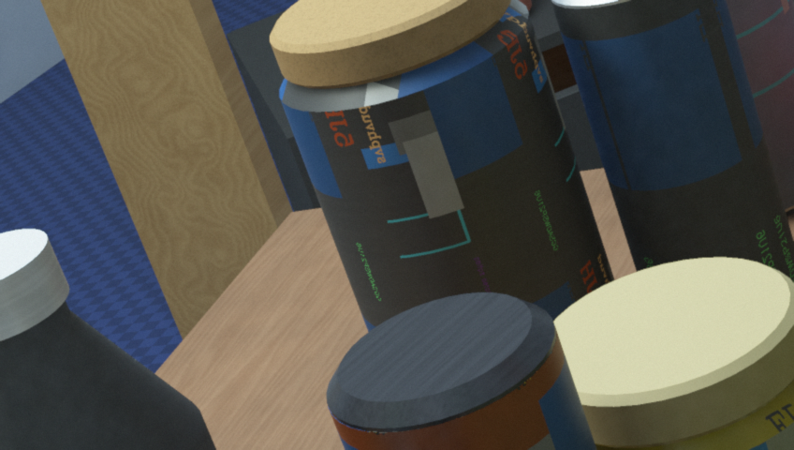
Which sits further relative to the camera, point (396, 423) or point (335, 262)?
point (335, 262)

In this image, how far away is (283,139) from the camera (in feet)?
5.00

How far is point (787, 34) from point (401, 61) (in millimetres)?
193

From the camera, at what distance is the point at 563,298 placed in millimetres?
648

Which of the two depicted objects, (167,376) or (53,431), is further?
(167,376)

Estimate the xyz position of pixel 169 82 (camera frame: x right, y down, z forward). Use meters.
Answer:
(-0.298, -0.187, 2.702)

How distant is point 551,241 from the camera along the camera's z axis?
64.2cm

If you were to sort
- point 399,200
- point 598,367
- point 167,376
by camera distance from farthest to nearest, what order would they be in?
1. point 167,376
2. point 399,200
3. point 598,367

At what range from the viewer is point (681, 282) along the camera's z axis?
0.52m

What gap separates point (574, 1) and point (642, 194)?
0.223 ft

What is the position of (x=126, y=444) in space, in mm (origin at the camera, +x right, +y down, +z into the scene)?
(-60, 48, 454)

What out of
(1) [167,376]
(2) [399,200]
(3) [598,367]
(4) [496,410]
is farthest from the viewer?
(1) [167,376]

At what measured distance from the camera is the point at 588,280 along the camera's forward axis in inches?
25.82

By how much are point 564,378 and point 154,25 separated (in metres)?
2.27

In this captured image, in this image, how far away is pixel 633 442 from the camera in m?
0.48

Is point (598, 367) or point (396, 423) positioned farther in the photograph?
point (598, 367)

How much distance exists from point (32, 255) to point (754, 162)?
0.29 m

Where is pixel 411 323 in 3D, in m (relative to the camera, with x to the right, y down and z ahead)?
(0.003, 0.022, 0.466)

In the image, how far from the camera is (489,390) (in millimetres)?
432

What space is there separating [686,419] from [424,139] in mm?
168

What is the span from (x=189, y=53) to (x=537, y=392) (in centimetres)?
226.6

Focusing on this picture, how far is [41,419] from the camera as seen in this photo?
0.45m

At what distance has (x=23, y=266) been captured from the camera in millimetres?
446
